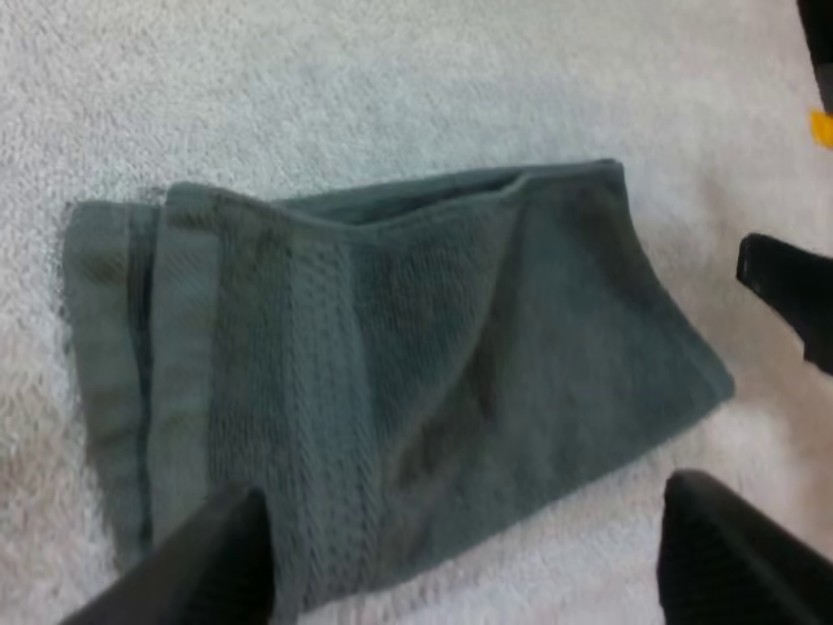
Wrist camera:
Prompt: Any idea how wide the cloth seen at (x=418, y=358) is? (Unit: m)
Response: 0.137 meters

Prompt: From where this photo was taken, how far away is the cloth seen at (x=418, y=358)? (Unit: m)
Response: 0.284 meters

